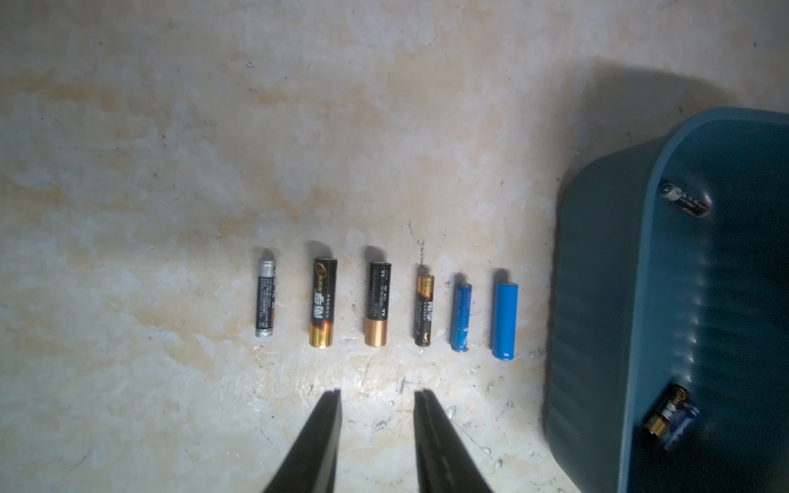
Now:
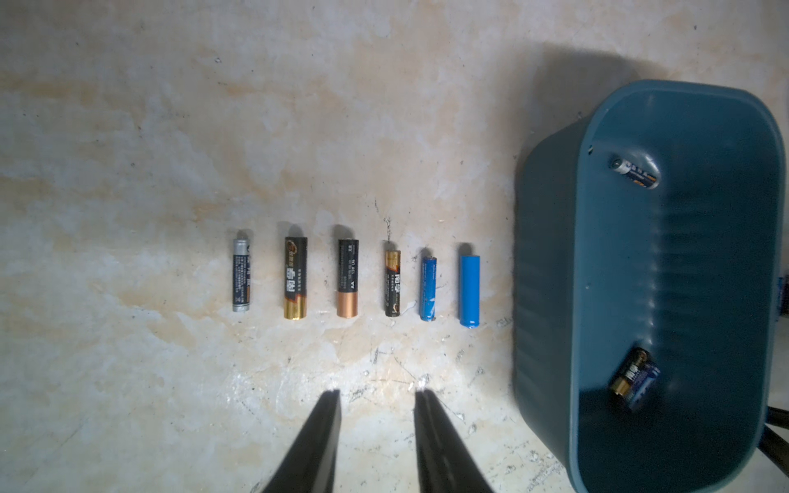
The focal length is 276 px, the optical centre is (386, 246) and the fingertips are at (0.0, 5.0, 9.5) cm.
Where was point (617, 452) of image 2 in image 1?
out of view
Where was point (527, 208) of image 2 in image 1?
[569, 234]
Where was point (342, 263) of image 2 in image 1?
[374, 289]
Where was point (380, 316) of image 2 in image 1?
[409, 343]
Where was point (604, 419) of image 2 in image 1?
[640, 458]
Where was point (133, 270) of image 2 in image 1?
[151, 288]
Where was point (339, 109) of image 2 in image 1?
[376, 121]
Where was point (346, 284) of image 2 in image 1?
[376, 311]
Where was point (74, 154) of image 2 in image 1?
[93, 162]
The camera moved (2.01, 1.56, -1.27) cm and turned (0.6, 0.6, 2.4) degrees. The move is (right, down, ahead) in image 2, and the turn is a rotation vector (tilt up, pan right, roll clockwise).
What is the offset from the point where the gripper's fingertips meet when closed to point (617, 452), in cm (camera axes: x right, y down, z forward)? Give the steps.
Match in image 1: out of view, so can't triangulate
Estimated depth ≈ 20.6 cm
Right of the camera ≈ 17.4 cm
Down from the camera ≈ 14.4 cm
From the fingertips = (right, down, depth) − fingertips = (17.4, 14.4, 20.6) − (0.0, 5.0, 9.5) = (17.4, 9.4, 11.1) cm
Between the fingers? no
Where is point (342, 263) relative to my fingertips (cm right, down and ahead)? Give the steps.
Match in image 1: (374, 289)
Lens distortion: small
Without the rotation = (374, 289) rotated by (-0.6, -0.6, -2.4) degrees = (373, 293)
Parallax in x = 373 − 342 = 31 px
Pixels from centre = 373 − 386 = -13 px
Depth = (focal length × move right − pixels from centre × move ahead) / parallax = (276 × 2.01 − (-13) × (-1.27)) / 31 = (554.76 − 16.51) / 31 = 538.25 / 31 = 17.4 cm
Right of the camera = (x − centre x) × depth / focal length = (342 − 386) × 17.4 / 276 = -2.8 cm
Down from the camera = (y − centre y) × depth / focal length = (263 − 246) × 17.4 / 276 = 1.1 cm
From the fingertips = (right, down, depth) − fingertips = (-2.8, 1.1, 17.4) − (0.0, 5.0, 9.5) = (-2.8, -3.9, 7.9) cm
Between the fingers? no
